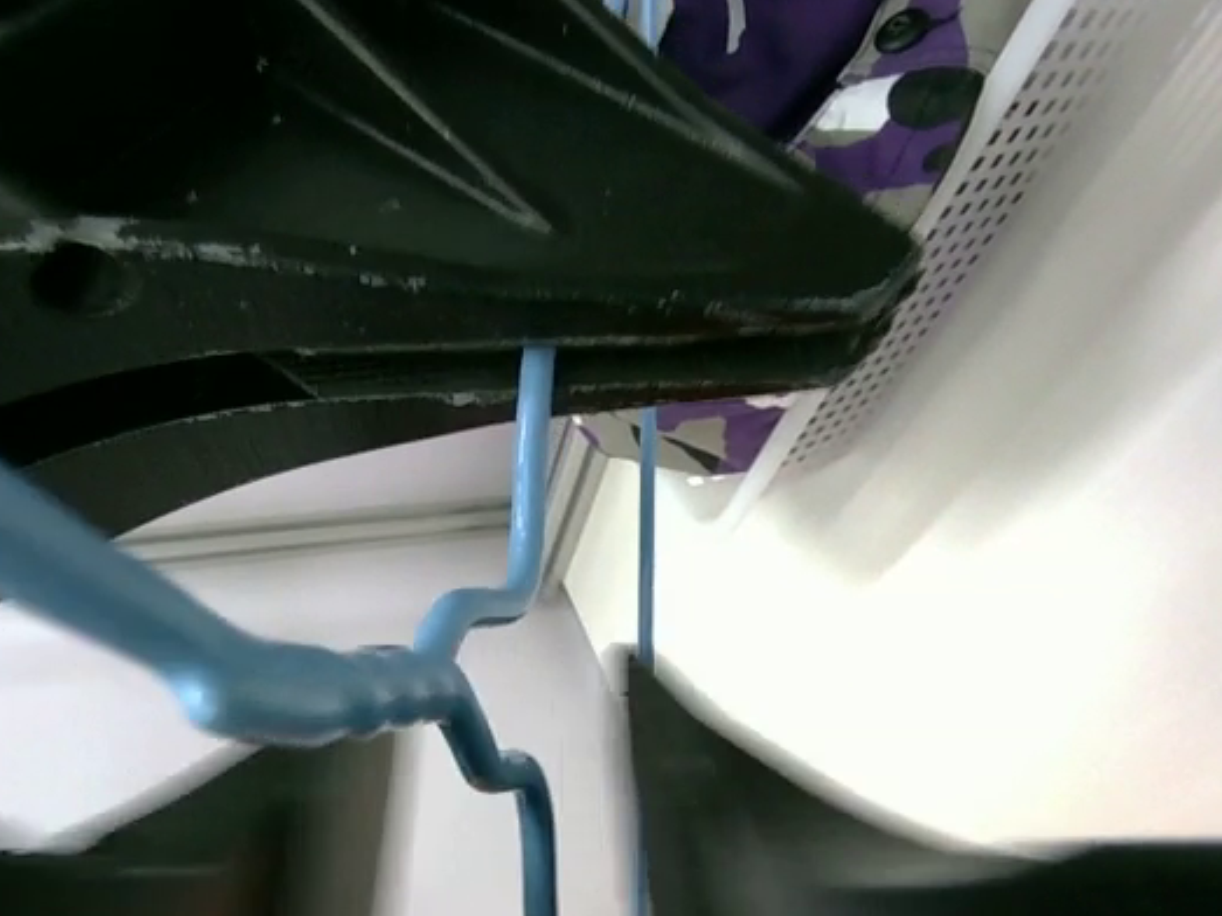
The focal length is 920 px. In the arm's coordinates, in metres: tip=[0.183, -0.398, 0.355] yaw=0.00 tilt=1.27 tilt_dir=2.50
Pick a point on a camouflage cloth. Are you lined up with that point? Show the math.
Camouflage cloth: at (865, 78)
Where the gripper would land if lowered straight down: right of the picture
Error right in the picture ≈ -0.162 m
Error up in the picture ≈ 0.138 m
Picture right, in the arm's axes = (cos(yaw), sin(yaw)) = (cos(0.00), sin(0.00)) = (1.000, 0.000)
Picture up, in the arm's axes = (-sin(yaw), cos(yaw)) = (0.000, 1.000)
Move = error right × picture right + error up × picture up = -0.162 × (1.000, 0.000) + 0.138 × (0.000, 1.000) = (-0.162, 0.138) m
Goal = tip + move = (0.183, -0.398) + (-0.162, 0.138) = (0.021, -0.260) m
Distance to move = √((-0.162)² + 0.138²) = 0.213 m
Lined up (within 0.02 m)? 0.213 ≥ 0.02, so no
